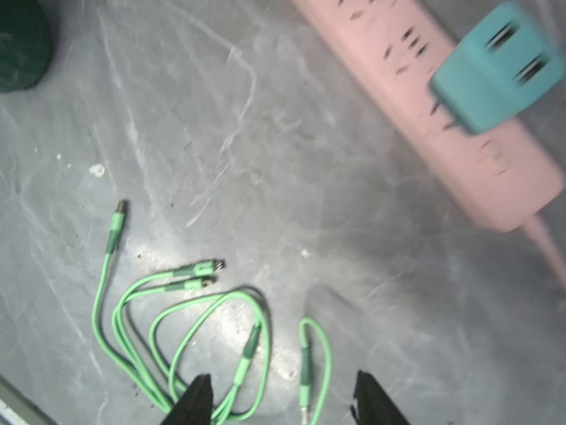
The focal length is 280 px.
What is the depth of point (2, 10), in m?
0.19
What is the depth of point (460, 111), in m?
0.14
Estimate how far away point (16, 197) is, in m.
0.25
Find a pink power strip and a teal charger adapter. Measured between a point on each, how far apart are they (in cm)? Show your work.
Pink power strip: at (500, 175), depth ≈ 16.2 cm
Teal charger adapter: at (506, 64), depth ≈ 12.1 cm
Difference in the image plane ≈ 4.8 cm
Depth difference = 16.2 - 12.1 = 4.1 cm
Total distance = sqrt(difference in the image plane^2 + depth difference^2) = sqrt(4.8^2 + 4.1^2) = 6.3 cm
